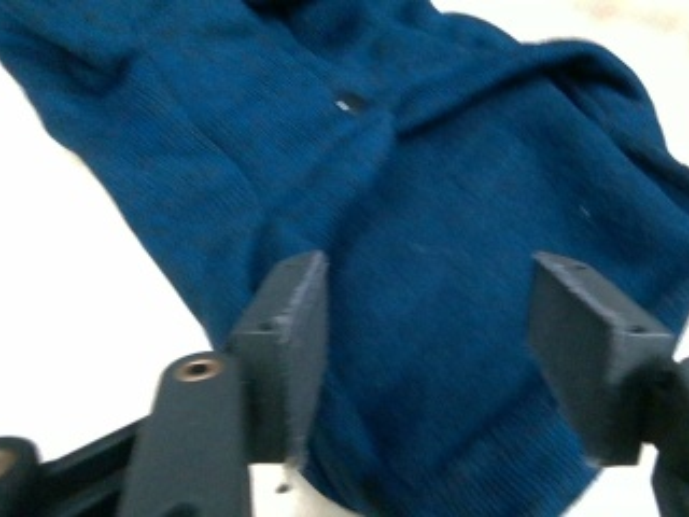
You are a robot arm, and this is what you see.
- Determine whether the blue cloth near (416, 162) or pixel (268, 388) is closer to the camera.
- Pixel (268, 388)
- At what distance from the camera does pixel (662, 259) appear? [m]
- 0.166 m
- Please report the distance between the lens and pixel (552, 26). [m]
- 0.249 m
- Compute the depth of pixel (237, 138) in camera coordinates. [m]
- 0.186 m
- I need to know which is nearer the camera, pixel (207, 126) or pixel (498, 313).
- Pixel (498, 313)
- Taking depth into account, what's the distance between the blue cloth near (416, 162) and pixel (237, 138)? [m]
- 0.071 m
- i need the depth for pixel (69, 78)
[m]
- 0.215 m
